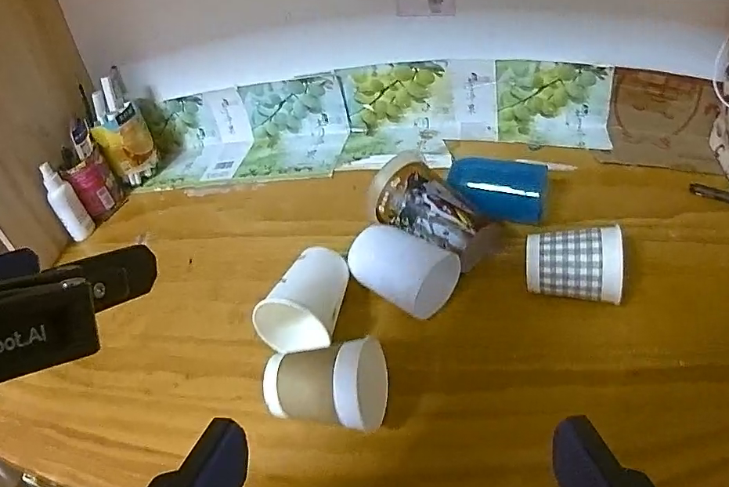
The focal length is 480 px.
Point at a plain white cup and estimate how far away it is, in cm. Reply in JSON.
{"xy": [405, 269], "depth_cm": 41.4}
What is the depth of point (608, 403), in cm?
36.2
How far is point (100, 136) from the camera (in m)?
0.59
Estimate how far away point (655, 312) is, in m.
0.41
